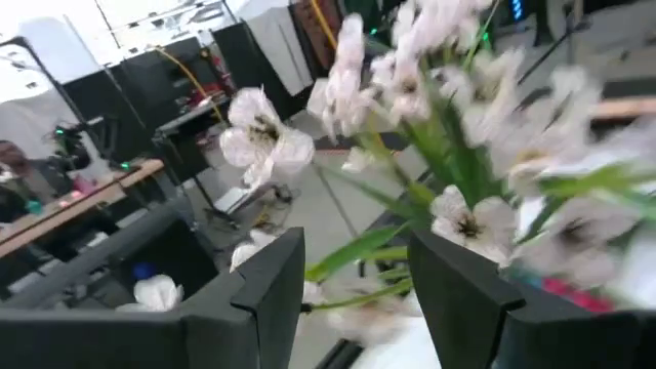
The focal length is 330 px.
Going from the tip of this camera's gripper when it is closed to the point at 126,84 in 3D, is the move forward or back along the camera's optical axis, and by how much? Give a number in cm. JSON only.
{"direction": "forward", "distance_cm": 220.8}

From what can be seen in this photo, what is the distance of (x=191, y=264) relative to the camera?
2.451 metres

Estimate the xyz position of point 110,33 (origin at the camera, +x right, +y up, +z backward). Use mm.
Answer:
(-1971, 1381, -2936)

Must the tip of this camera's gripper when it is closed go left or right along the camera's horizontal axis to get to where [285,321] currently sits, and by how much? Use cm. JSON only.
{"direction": "left", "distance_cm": 2.0}

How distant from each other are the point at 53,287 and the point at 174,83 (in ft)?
5.153

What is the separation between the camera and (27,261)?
2018 mm

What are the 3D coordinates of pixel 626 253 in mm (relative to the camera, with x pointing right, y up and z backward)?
(308, -68, -341)

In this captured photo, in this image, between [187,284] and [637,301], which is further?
[187,284]

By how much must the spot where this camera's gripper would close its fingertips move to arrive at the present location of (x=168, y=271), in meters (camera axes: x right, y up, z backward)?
(-1.159, -0.572, -2.232)

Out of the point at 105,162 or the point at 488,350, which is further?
the point at 105,162

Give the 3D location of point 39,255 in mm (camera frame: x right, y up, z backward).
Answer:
(-1831, -427, -2066)

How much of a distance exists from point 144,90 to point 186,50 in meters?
0.463

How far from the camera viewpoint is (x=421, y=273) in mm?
97

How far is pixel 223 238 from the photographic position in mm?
2962

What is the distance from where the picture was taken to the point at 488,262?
3.01 inches

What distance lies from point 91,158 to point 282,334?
2864 millimetres

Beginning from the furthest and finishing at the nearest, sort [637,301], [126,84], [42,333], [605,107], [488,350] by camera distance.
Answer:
[126,84], [605,107], [637,301], [488,350], [42,333]

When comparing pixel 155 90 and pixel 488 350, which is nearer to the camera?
pixel 488 350

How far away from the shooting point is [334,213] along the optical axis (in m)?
2.610

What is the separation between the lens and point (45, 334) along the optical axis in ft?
0.113

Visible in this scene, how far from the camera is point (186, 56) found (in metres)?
2.560

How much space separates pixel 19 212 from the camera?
2136mm

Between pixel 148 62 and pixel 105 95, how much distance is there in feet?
1.275

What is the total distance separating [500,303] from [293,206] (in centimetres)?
300.1

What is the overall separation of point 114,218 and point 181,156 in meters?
0.658

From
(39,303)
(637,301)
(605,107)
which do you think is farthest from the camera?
(39,303)

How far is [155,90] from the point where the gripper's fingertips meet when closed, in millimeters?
2753
